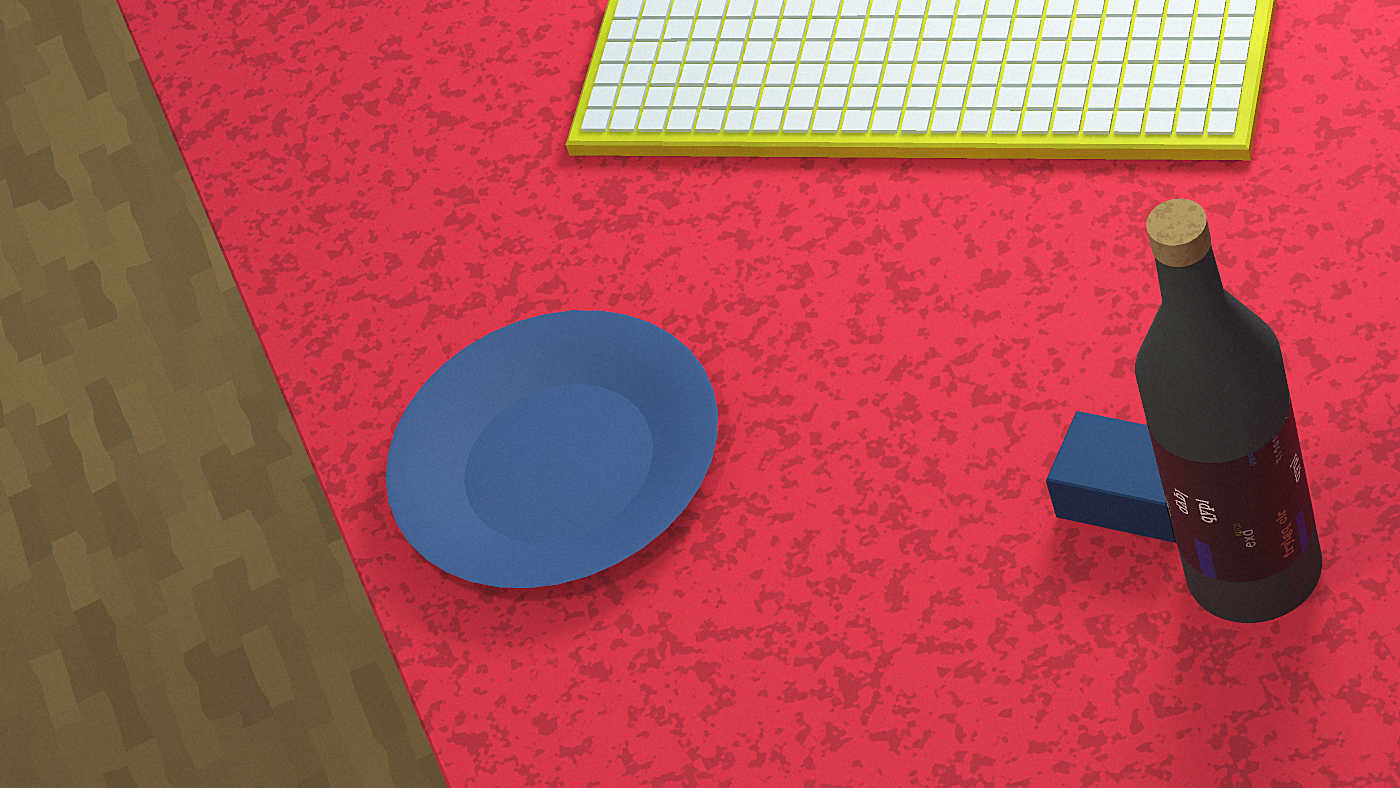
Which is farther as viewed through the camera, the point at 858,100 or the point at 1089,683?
the point at 858,100

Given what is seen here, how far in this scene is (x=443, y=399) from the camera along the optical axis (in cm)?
236.0

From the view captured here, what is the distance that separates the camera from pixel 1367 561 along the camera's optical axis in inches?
84.66

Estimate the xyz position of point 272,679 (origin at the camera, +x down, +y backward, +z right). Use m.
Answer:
(0.250, -3.420, -0.374)

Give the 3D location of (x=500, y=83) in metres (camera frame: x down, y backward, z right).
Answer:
(-0.201, -2.533, -0.129)

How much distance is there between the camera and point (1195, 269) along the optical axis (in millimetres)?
1944

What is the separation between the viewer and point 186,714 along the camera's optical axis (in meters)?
3.419

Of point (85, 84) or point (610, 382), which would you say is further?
point (85, 84)

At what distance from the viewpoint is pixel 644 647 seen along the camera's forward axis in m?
2.232

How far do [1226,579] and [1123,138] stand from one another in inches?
13.95

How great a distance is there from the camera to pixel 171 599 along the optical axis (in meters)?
3.502

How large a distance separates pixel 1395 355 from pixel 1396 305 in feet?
0.119

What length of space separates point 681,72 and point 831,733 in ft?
1.673

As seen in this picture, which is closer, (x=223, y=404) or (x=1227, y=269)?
(x=1227, y=269)

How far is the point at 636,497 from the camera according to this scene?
2.293 meters

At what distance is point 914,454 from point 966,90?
0.267 meters

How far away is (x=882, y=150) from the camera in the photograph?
240.7cm
